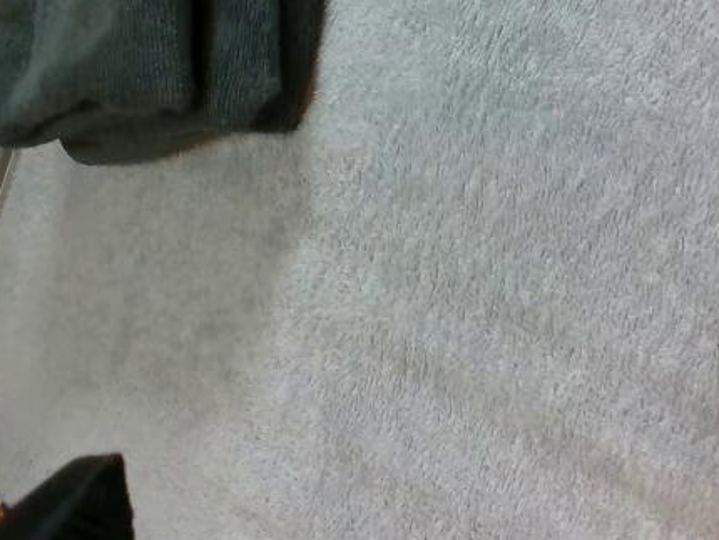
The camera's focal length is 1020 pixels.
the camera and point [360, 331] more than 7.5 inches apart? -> yes
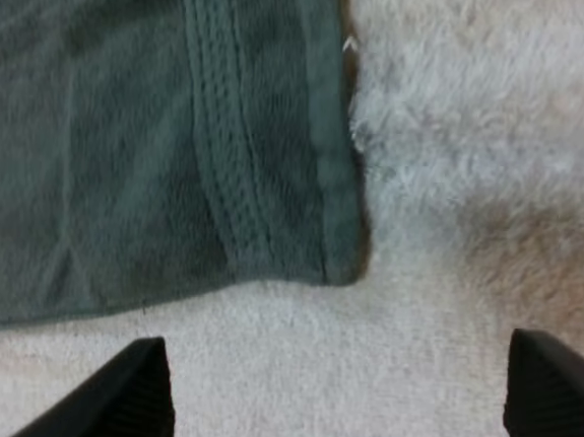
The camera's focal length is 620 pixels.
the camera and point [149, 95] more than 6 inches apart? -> yes
